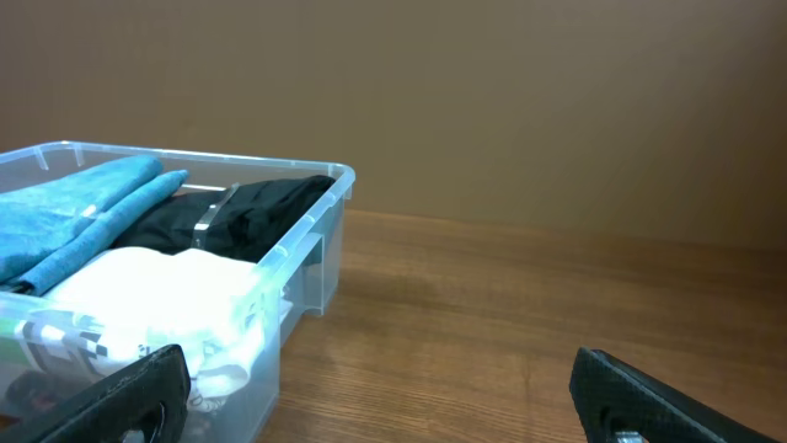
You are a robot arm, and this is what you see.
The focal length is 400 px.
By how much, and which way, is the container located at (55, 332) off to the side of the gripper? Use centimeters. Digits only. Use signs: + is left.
+19.1
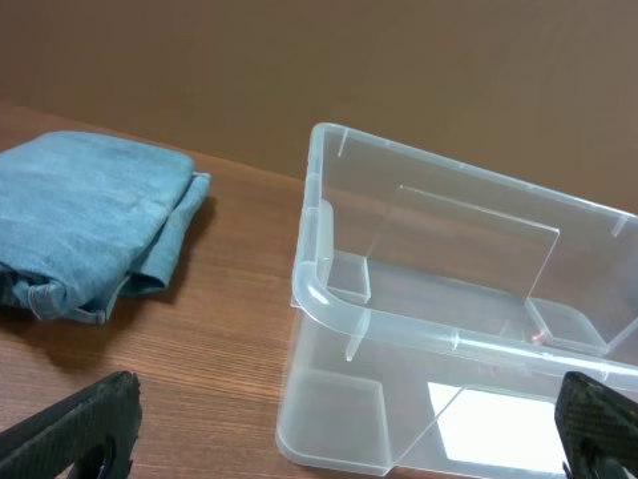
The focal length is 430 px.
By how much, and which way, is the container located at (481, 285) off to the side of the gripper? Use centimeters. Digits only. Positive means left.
-14.9
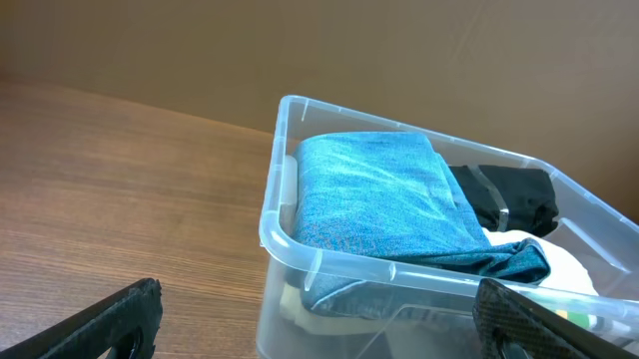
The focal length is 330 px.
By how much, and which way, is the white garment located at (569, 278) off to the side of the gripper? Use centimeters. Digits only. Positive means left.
-24.2
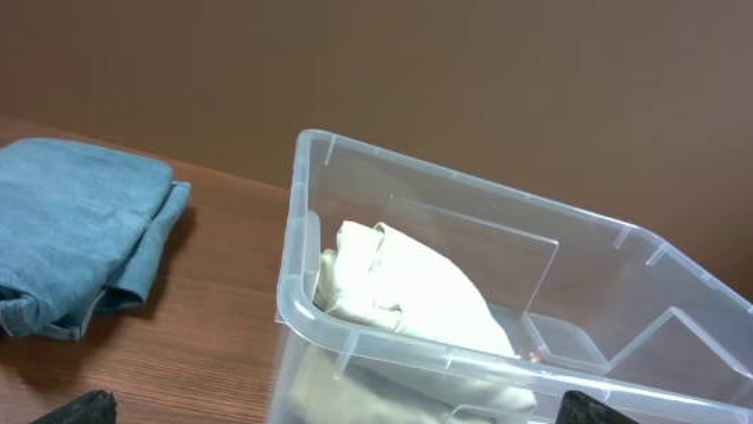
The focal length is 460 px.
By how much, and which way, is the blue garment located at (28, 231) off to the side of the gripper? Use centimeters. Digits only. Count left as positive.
+21.3
